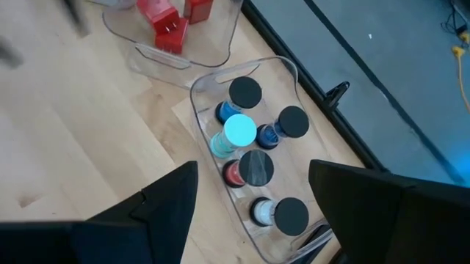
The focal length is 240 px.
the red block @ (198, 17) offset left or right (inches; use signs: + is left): +3.0
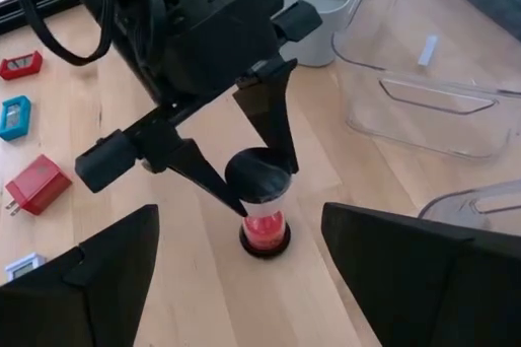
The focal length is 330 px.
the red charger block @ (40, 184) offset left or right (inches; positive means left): +8.1
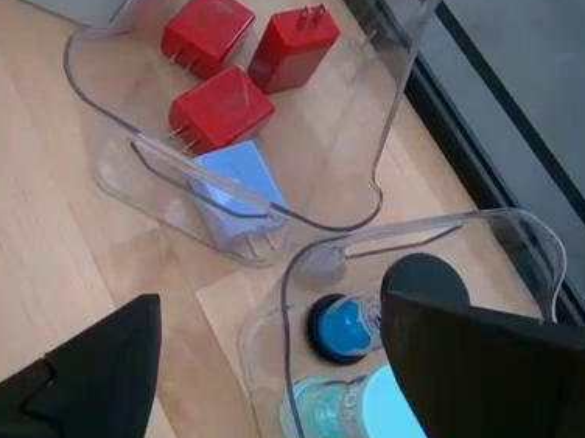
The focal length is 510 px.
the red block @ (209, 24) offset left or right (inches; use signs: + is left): +1.0
